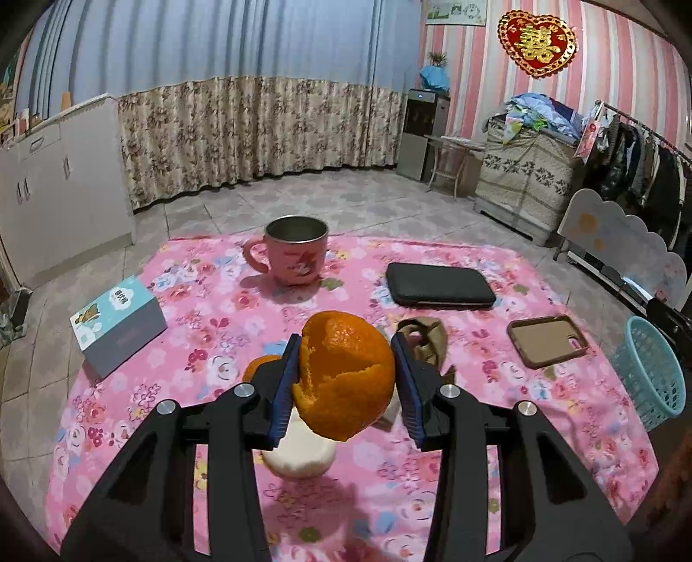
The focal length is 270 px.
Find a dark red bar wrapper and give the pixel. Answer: I can't spot any dark red bar wrapper.
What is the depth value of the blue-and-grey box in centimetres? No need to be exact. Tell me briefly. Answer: Roughly 19 centimeters from the viewpoint.
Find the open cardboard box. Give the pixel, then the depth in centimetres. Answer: This photo doesn't show any open cardboard box.
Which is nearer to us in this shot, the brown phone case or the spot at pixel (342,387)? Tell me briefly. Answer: The closer one is the spot at pixel (342,387).
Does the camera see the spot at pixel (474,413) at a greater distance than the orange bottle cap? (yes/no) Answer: I don't see an orange bottle cap.
